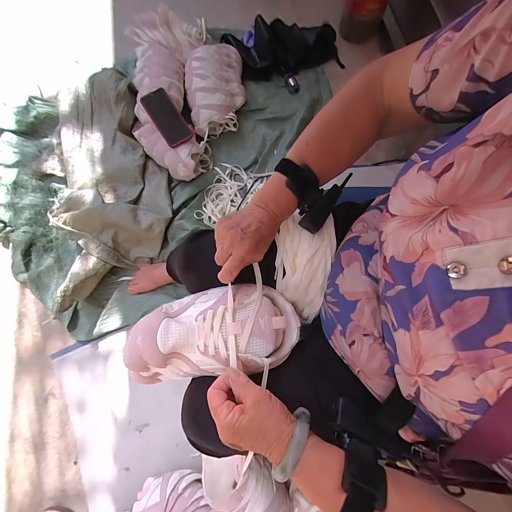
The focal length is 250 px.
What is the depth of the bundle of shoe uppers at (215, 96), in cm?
89.3
